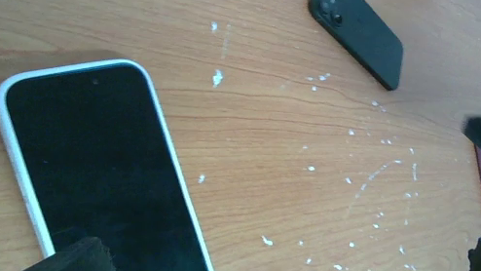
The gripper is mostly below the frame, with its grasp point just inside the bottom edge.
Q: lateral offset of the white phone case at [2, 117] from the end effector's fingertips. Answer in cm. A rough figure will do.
Left: 13 centimetres.
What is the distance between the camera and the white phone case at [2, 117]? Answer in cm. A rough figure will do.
17 centimetres.
